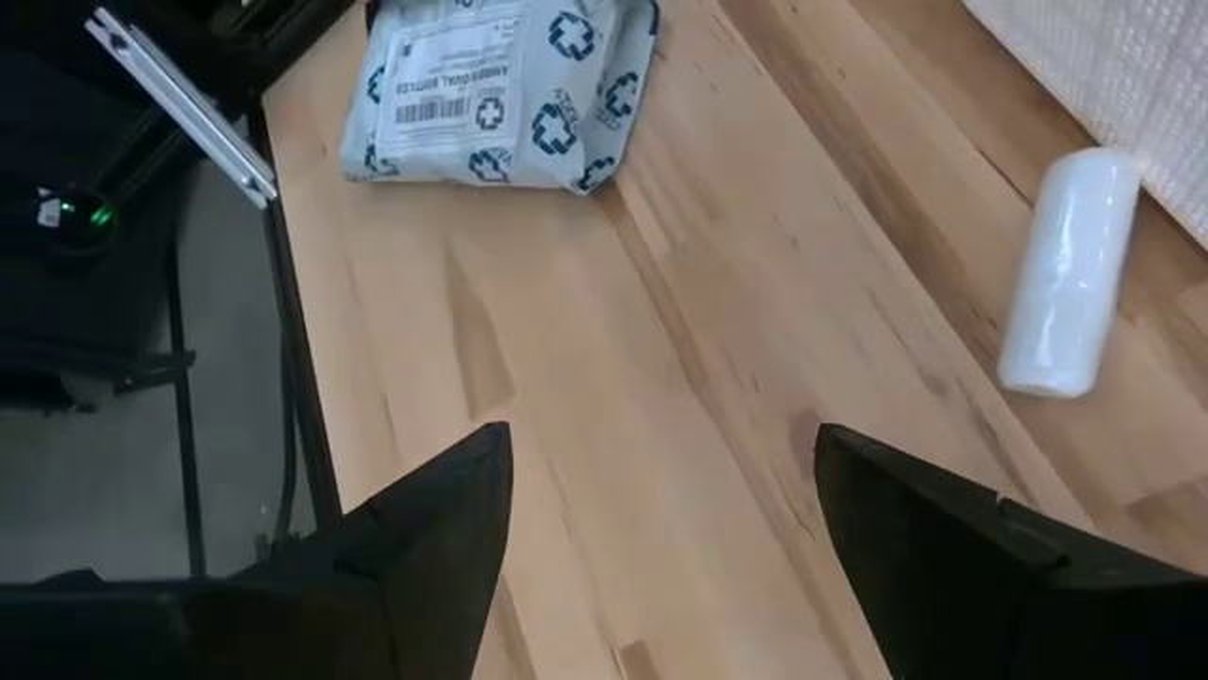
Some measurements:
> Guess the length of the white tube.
8.1 cm
